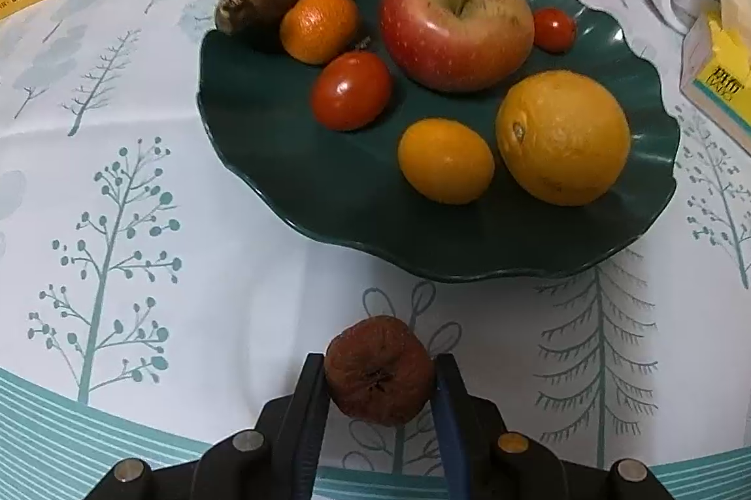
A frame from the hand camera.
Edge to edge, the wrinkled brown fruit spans 3.0 centimeters.
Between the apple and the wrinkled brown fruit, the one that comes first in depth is the wrinkled brown fruit.
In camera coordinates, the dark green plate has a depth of 14.8 centimeters.
